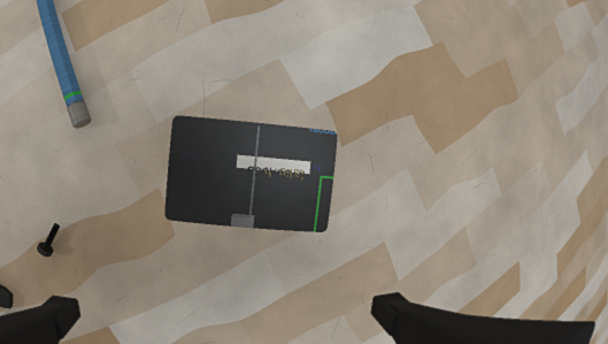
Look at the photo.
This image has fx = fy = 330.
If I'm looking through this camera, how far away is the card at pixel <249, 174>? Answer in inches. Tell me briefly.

It's roughly 6.5 inches from the lens.

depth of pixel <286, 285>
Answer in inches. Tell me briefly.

Its depth is about 6.9 inches.

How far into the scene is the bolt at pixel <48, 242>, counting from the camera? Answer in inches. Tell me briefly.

About 5.4 inches from the camera.

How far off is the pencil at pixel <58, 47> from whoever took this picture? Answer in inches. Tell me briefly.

About 5.0 inches.

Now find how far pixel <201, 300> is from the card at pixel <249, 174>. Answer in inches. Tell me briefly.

Looks like 2.9 inches.

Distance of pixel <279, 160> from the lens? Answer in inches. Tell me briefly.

The depth is 6.6 inches.

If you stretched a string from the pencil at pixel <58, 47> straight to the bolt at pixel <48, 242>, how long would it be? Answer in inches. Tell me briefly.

Looks like 4.2 inches.

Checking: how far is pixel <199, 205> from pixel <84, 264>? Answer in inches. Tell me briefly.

Straight line: 3.0 inches.

